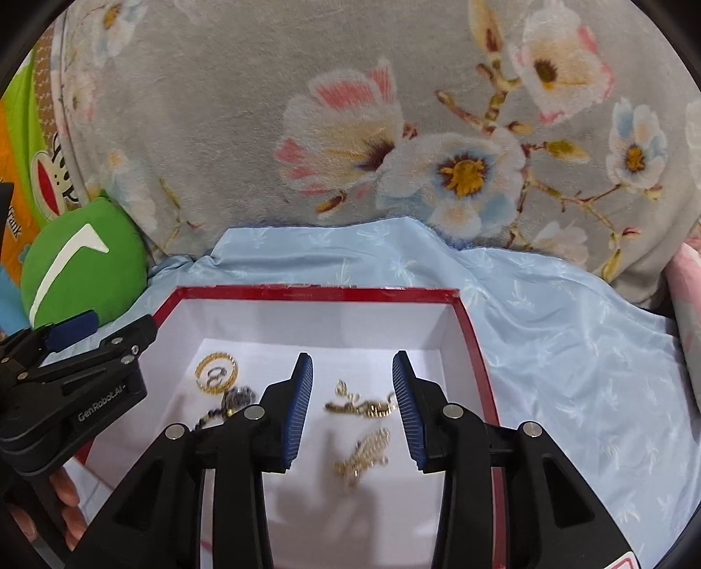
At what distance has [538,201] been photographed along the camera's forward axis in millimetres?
320

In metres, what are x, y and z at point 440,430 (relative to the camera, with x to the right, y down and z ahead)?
(0.027, 0.041, 0.072)

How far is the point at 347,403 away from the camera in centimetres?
25.6

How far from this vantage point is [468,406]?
195 mm

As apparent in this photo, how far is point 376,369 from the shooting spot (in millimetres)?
292

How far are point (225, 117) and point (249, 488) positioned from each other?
40.3 cm

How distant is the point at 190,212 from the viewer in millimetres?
405

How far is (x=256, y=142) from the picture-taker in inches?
12.50

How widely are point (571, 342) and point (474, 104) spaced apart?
0.320 m

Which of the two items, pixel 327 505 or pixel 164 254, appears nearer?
pixel 327 505

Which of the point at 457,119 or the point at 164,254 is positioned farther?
the point at 164,254

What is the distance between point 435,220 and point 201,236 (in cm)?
41.0

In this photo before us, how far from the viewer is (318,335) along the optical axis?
12.20 inches

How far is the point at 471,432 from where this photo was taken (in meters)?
0.065

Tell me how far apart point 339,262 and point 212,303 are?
7.02 inches

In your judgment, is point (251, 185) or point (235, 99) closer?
point (235, 99)

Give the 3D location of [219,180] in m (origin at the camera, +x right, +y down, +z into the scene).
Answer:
(-0.210, -0.179, 0.367)
